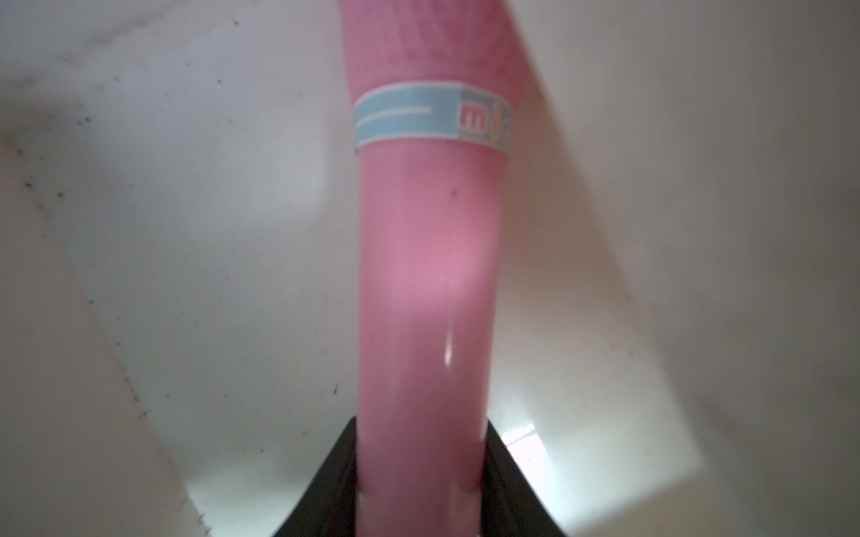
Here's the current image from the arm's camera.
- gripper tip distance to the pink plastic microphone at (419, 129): 3.3 in
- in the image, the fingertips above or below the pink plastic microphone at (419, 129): below
